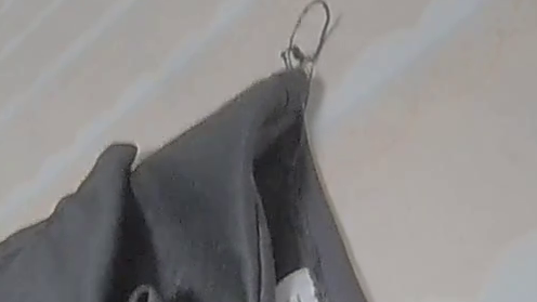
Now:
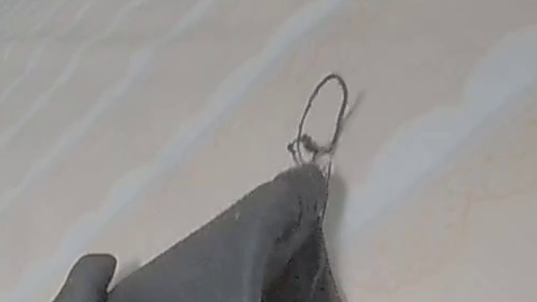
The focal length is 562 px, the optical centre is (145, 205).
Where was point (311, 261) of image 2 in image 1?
[293, 141]
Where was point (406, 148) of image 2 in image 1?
[370, 61]
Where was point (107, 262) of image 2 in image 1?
[129, 148]
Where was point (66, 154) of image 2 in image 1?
[76, 60]
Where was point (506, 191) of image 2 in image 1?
[442, 95]
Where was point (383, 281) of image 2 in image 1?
[348, 159]
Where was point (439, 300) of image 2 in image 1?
[387, 171]
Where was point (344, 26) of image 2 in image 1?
out of view
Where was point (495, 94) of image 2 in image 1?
[441, 23]
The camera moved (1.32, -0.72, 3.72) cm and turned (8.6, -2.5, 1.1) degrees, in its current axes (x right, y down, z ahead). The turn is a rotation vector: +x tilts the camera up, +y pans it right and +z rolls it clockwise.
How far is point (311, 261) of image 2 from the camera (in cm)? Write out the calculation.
Same point in image 1: (293, 141)
Lens distortion: small
Without the rotation = (293, 141) rotated by (-8.6, 2.5, -1.1) degrees = (318, 222)
Shift in y = 222 − 261 = -39 px
Pixels from centre = 222 − 205 = 17 px
Depth = (focal length × move down − pixels from centre × move ahead) / shift = (562 × (-0.72) − 17 × 3.72) / (-39) = (-404.64 − 63.24) / (-39) = -467.88 / (-39) = 12.0 cm
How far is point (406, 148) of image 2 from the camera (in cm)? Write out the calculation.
Same point in image 1: (370, 61)
Lens distortion: too large to triangulate
Depth by eye ≈ 12.2 cm
